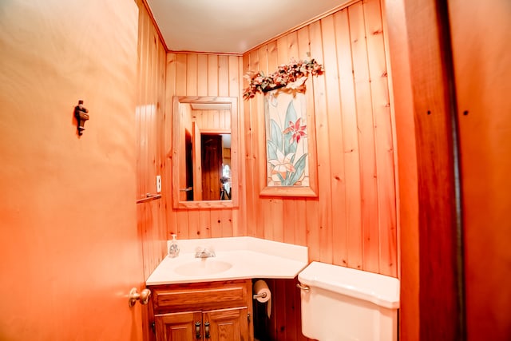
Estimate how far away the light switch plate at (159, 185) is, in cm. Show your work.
Endpoints: (158, 175), (159, 193)
True size ≈ 13.0 cm
Size in the image = sqrt((159 - 158)^2 + (193 - 175)^2) = 18 px
Focal length ≈ 190 px
Distance = focal length * true size / size in the image = 190 * 13.0 / 18 = 137.2 cm
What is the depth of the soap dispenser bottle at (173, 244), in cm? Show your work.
Endpoints: (173, 233), (173, 257)
True size ≈ 18.9 cm
Size in the image = 257 - 233 = 24 px
Distance = focal length * true size / size in the image = 190 * 18.9 / 24 = 149.6 cm
